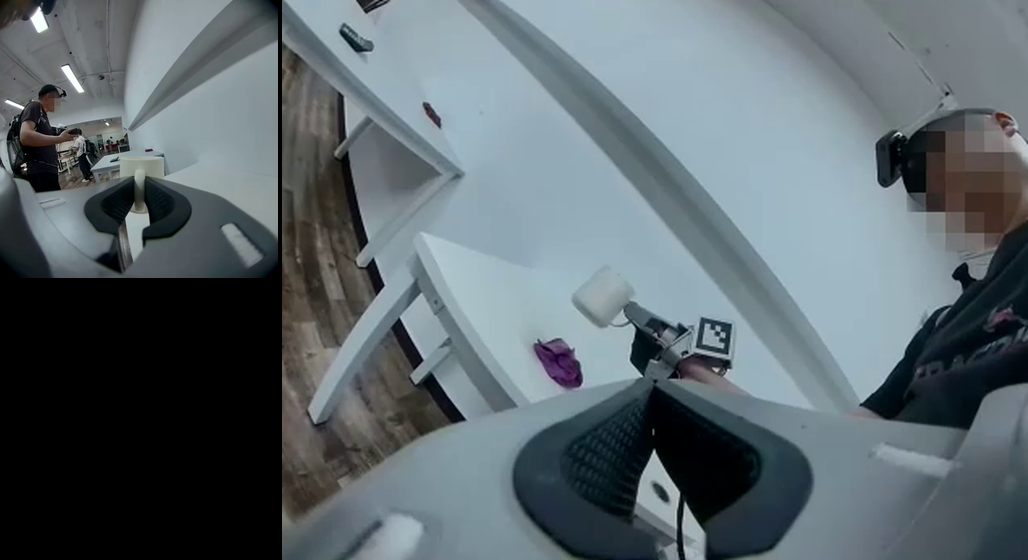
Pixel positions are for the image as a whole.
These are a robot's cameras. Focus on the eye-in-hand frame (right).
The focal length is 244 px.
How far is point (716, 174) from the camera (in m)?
0.91
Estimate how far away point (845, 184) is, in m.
1.00
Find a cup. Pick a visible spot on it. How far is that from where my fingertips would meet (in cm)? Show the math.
Where the fingertips would meet: at (666, 372), depth ~ 11.0 cm
Cup: at (602, 292), depth ~ 41.7 cm
Forward = object depth - fingertip depth = 41.7 - 11.0 = 30.7 cm
Right of the fingertips ~ -8.8 cm
Down from the fingertips ~ 0.6 cm
Total distance = sqrt(forward**2 + right**2 + down**2) = sqrt(30.7**2 + (-8.8)**2 + 0.6**2) = 31.9 cm
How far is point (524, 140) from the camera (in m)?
1.01
